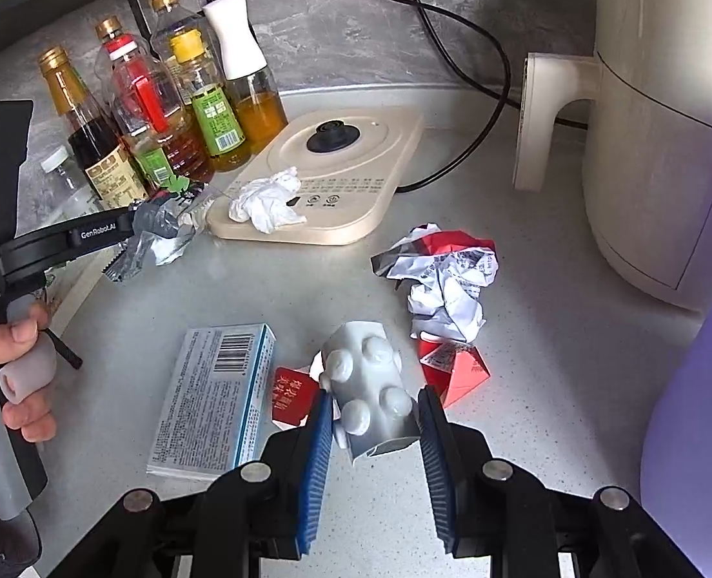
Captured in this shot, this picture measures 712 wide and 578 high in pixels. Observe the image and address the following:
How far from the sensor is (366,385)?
118 millimetres

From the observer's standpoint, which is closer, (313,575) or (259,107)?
(313,575)

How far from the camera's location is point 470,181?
342 mm

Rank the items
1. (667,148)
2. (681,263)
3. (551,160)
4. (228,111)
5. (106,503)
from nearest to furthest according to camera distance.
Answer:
(667,148), (681,263), (106,503), (551,160), (228,111)

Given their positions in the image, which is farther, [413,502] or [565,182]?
[565,182]

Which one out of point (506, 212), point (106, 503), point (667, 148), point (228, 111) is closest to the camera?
point (667, 148)

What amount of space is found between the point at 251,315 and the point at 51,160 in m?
0.347

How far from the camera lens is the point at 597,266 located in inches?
9.69

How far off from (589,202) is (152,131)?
43.7cm

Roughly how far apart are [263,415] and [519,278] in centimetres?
19.0

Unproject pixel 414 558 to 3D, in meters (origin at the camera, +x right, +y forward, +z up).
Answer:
(0.027, 0.156, -0.129)

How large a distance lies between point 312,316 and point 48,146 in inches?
17.74

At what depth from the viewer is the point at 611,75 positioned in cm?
17.2

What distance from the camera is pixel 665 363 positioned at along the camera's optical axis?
185mm

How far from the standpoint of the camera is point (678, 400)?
123mm

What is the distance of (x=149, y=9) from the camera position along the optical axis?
1.374 feet

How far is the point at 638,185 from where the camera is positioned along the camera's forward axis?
17.9 centimetres

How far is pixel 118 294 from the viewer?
350 millimetres

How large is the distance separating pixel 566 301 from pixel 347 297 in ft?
0.496

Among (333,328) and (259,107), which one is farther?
(259,107)

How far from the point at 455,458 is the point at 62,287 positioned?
440 millimetres

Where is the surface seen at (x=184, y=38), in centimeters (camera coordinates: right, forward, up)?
(-19.1, 34.2, 27.4)

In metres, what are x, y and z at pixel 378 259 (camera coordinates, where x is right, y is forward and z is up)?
(0.013, 0.221, 0.017)
